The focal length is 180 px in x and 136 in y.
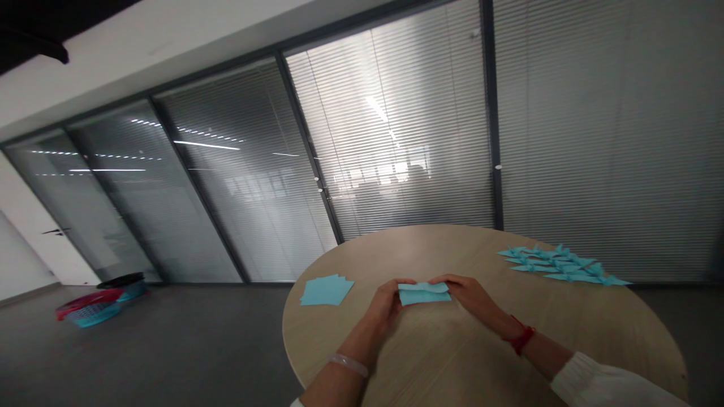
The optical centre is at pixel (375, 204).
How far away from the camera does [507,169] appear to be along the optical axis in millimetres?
1018

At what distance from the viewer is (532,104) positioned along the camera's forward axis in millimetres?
908

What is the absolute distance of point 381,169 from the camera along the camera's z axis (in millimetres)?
1169

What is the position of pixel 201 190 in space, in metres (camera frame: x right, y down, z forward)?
(-1.540, -0.161, 1.604)

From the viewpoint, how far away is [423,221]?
1.251m

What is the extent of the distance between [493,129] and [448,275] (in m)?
1.068

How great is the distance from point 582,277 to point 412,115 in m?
1.120

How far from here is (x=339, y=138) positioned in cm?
116.6

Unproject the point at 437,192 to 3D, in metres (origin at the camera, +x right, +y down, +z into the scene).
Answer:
(0.410, -0.106, 1.185)

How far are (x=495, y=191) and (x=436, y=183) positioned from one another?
352 mm

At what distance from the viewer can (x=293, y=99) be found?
1.118 m

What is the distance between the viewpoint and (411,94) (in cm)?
100.4

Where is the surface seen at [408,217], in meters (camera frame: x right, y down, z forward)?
(0.247, 0.127, 1.337)

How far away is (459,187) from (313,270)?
3.230ft

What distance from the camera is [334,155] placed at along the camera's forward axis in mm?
1215

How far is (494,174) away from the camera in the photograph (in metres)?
1.050
